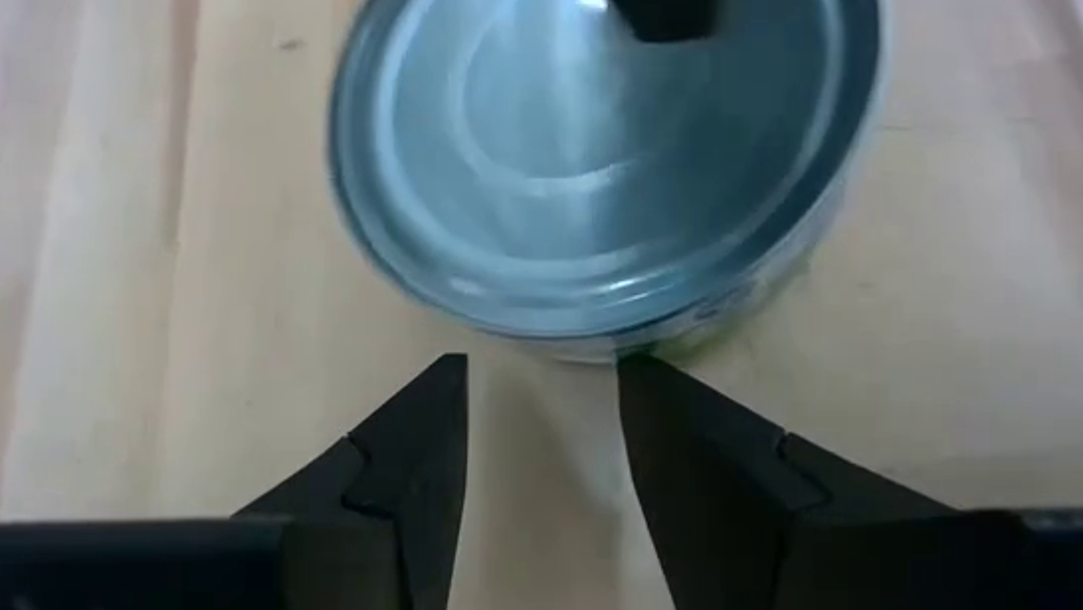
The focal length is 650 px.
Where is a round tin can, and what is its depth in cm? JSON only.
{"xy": [602, 131], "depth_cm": 10.7}
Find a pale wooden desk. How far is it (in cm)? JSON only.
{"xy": [86, 222], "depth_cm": 18.0}
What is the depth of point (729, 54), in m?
0.102
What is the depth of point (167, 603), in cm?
3.5
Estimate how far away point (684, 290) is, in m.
0.094
